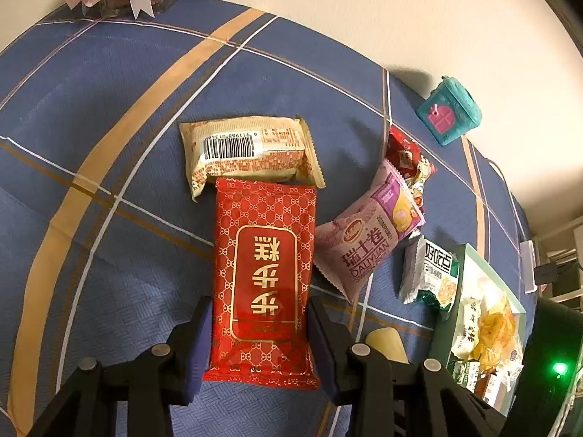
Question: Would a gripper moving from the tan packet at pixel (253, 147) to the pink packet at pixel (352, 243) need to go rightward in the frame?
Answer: Yes

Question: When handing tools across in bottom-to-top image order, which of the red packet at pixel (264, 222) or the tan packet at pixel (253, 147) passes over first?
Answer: The red packet

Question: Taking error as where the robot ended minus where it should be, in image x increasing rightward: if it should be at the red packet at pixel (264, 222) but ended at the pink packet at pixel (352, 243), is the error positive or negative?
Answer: Positive

